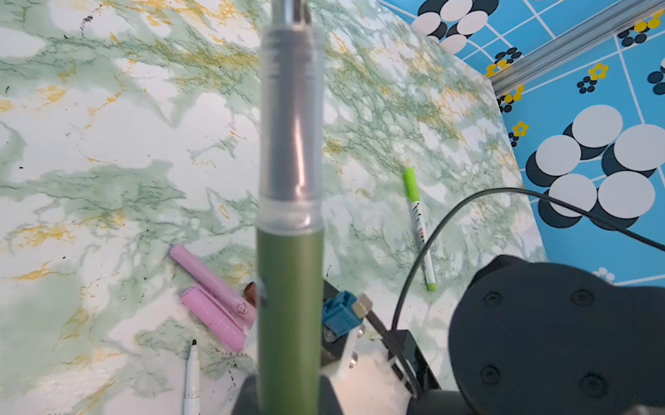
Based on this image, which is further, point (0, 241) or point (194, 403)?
point (194, 403)

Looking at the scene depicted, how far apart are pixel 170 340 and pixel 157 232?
0.227 ft

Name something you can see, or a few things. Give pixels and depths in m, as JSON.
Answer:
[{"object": "dark green pen", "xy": [288, 305], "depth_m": 0.066}]

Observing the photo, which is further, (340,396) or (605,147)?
(605,147)

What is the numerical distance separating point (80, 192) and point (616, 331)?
27.7 cm

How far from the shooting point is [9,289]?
205 millimetres

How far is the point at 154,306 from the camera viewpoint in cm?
25.9

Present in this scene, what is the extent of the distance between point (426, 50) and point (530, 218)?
33.9cm

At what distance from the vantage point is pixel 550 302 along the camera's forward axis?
0.157 metres

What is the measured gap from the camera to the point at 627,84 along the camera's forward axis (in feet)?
2.538

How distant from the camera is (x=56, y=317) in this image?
218mm

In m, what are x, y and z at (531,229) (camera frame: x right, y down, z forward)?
(0.345, 0.031, 0.762)

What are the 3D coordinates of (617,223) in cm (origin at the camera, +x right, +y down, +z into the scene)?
(48.5, 2.1, 76.3)

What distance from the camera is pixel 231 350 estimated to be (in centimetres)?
28.6

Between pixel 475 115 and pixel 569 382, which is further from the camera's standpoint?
pixel 475 115

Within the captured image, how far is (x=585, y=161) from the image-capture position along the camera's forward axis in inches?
31.73

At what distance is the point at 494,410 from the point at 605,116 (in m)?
0.822

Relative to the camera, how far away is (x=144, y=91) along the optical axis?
29.6cm
